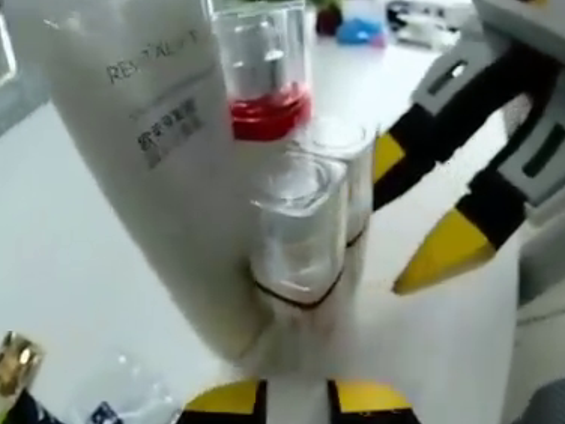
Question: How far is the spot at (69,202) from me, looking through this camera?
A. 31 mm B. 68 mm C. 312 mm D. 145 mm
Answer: C

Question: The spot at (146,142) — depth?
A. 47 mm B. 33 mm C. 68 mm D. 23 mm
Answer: C

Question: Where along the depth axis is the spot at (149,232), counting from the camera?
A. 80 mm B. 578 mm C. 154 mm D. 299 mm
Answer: A

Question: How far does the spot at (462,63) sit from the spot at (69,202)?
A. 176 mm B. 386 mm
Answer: B

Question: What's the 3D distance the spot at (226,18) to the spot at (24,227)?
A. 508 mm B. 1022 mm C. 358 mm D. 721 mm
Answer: C

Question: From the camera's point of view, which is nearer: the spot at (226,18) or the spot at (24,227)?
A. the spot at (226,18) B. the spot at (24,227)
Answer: A

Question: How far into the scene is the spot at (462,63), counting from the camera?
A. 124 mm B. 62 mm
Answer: A

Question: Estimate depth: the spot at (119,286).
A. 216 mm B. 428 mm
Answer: A

